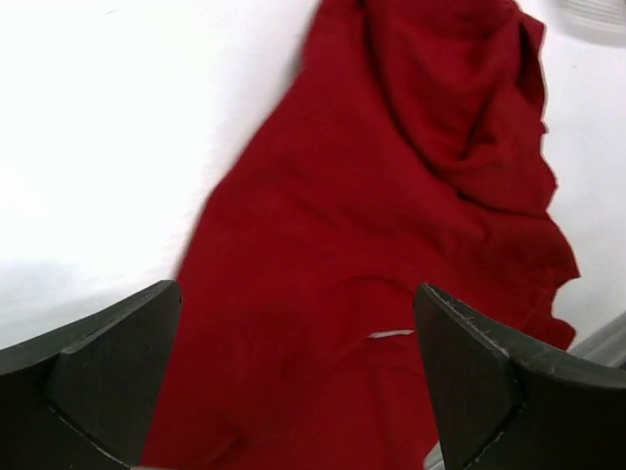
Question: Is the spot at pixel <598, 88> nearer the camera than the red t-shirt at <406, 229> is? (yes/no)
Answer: No

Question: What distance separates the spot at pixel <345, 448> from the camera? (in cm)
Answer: 27.0 cm

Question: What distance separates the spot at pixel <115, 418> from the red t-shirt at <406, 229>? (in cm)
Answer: 23.6 cm

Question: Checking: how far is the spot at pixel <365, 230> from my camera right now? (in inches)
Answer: 11.2 in

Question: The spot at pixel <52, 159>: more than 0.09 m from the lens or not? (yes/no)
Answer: Yes

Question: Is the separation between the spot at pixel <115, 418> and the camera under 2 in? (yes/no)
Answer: No

